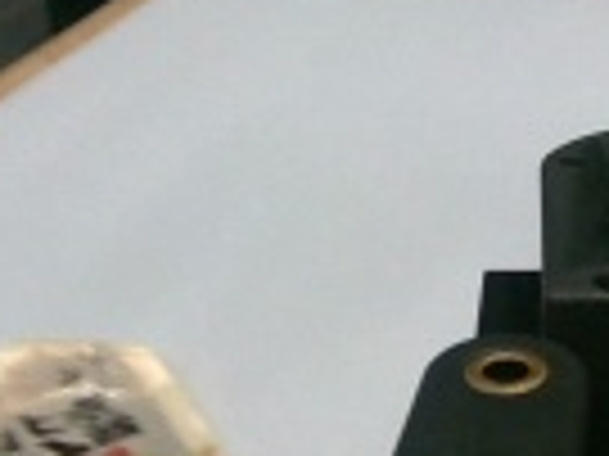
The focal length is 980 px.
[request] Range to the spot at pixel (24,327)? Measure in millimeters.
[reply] approximately 409 mm
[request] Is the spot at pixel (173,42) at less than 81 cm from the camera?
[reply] yes
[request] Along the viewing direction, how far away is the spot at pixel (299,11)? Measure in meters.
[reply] approximately 0.597 m
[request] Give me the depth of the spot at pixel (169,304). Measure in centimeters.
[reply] approximately 40.1 cm
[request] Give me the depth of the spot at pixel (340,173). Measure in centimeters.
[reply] approximately 45.1 cm
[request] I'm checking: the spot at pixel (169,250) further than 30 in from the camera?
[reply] no
